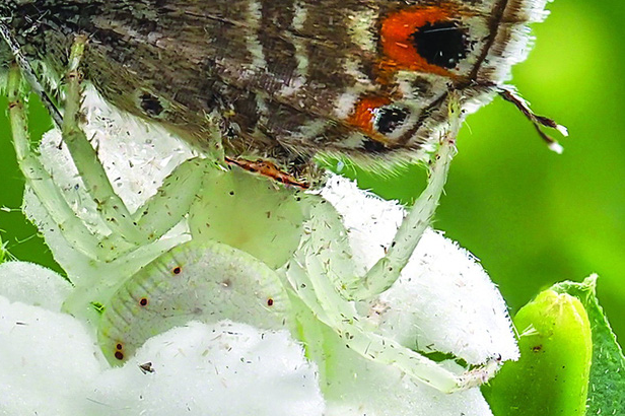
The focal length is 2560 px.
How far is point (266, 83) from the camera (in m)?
0.065
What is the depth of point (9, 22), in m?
0.068
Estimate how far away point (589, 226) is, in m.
0.083
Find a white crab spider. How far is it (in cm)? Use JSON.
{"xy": [204, 262], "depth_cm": 5.8}
